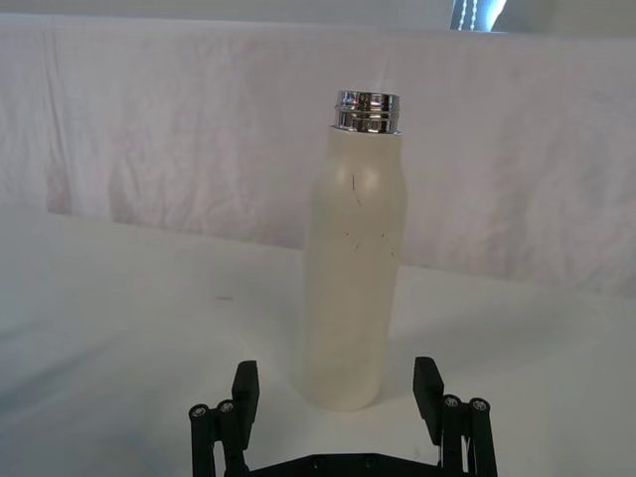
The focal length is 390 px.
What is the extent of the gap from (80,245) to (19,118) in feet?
0.99

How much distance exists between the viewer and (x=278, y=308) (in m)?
0.43

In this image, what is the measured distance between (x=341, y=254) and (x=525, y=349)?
254mm

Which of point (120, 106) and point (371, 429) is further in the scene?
point (120, 106)

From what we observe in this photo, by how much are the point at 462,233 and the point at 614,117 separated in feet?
0.75

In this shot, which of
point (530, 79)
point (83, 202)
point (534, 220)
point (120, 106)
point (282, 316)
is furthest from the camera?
point (83, 202)

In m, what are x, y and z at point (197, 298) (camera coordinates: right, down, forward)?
(-0.140, 0.061, 0.441)

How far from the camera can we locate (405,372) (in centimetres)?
34.4

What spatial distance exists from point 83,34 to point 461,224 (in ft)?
2.11

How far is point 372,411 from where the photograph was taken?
0.30 metres

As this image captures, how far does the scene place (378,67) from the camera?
519 mm

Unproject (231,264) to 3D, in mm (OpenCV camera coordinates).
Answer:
(-122, 27, 529)

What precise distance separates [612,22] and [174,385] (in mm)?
765

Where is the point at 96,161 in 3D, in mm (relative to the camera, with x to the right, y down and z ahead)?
(-384, -143, 666)

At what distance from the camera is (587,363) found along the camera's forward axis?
370mm

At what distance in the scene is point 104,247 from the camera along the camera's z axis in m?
0.56

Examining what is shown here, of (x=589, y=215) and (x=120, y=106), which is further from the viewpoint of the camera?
(x=120, y=106)

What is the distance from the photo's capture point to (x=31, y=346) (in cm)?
34.6

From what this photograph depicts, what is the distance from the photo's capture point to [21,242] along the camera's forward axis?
556mm

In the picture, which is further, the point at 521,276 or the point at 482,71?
the point at 521,276

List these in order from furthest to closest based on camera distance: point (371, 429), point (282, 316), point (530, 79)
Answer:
1. point (530, 79)
2. point (282, 316)
3. point (371, 429)

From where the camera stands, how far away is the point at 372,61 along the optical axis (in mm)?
518

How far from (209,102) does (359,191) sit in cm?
44.3
